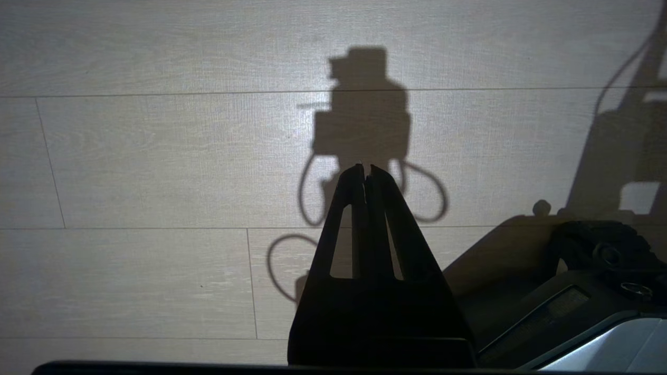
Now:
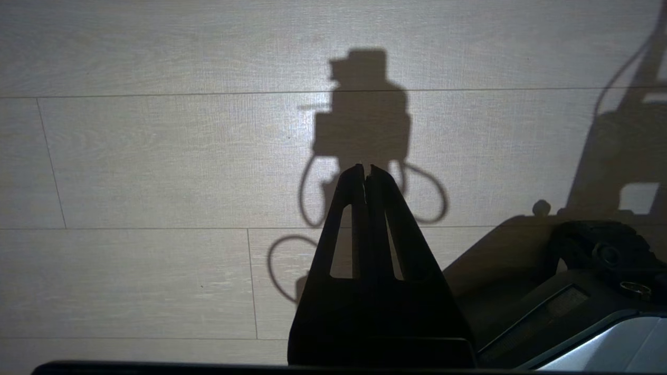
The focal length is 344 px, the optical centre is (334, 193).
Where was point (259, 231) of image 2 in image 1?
[258, 231]
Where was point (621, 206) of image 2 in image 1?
[621, 206]
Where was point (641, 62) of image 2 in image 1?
[642, 62]
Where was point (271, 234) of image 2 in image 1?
[271, 234]
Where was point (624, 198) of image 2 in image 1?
[624, 197]
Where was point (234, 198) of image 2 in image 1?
[233, 197]
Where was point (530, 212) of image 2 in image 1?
[530, 212]
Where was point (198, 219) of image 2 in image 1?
[198, 219]
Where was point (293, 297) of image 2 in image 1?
[292, 297]
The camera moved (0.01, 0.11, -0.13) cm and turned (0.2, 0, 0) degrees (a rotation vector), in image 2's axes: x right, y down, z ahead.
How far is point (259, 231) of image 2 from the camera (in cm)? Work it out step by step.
Same point in image 1: (258, 231)
Lens distortion: small
Corrected for the turn = (258, 231) rotated by (-0.2, 0, 0) degrees = (258, 232)
Parallax in x = 258 - 259 = -1 px, too small to triangulate
Estimated depth ≈ 52.1 cm
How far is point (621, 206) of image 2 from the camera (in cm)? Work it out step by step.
Same point in image 1: (621, 206)
Lens distortion: small
Corrected for the turn = (621, 206) rotated by (-0.2, 0, 0) degrees = (621, 207)
Parallax in y = 207 - 206 = 1 px, too small to triangulate
Estimated depth ≈ 49.7 cm
